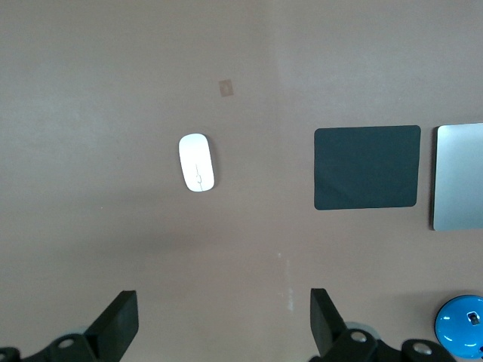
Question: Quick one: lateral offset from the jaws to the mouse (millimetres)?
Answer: 82 mm to the left

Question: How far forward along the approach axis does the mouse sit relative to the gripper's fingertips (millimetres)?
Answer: 414 mm

